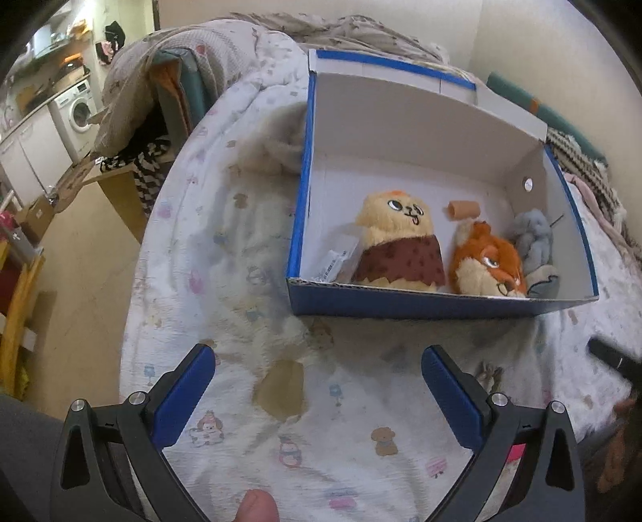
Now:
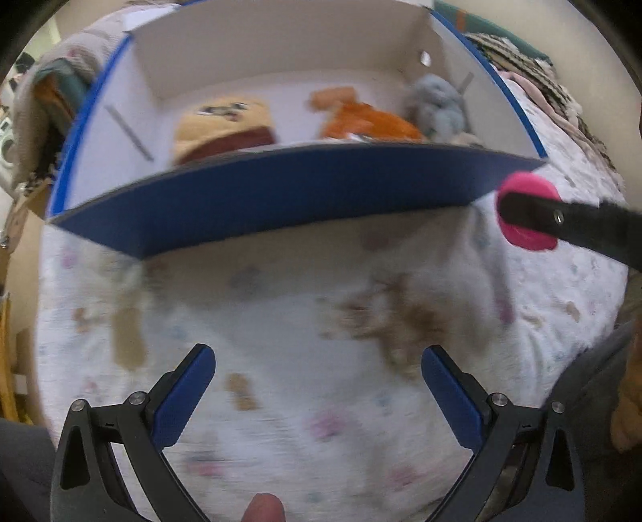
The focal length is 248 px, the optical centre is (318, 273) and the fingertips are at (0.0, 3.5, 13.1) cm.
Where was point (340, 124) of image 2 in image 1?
[479, 247]
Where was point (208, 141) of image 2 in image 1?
[399, 238]
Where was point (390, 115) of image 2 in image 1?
[508, 244]
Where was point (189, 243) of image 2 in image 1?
[355, 316]
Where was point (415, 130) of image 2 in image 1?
[519, 258]
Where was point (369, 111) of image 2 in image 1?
[494, 236]
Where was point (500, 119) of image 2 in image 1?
[574, 259]
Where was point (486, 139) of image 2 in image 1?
[560, 271]
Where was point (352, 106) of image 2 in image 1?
[482, 226]
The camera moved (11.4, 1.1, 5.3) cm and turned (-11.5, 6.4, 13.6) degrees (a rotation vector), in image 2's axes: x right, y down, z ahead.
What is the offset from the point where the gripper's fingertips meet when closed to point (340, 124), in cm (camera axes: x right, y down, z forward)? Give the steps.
In image 1: (479, 247)
Lens distortion: too large to triangulate
Depth: about 18.3 cm
Right of the camera: about 1.9 cm
Down from the camera: about -12.7 cm
From the fingertips = (right, down, depth) - fingertips = (1.9, -12.7, 18.3) - (0.0, 3.5, 13.1) = (1.9, -16.2, 5.2) cm
Would the fingertips close on that exact spot? no
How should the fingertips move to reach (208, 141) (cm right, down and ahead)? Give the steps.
In image 1: (399, 238)
Lens distortion: too large to triangulate
Depth: about 14.7 cm
Right of the camera: about -7.9 cm
Down from the camera: about -9.5 cm
From the fingertips = (right, down, depth) - fingertips = (-7.9, -9.5, 14.7) - (0.0, 3.5, 13.1) = (-7.9, -13.0, 1.6) cm
Would the fingertips close on that exact spot? no
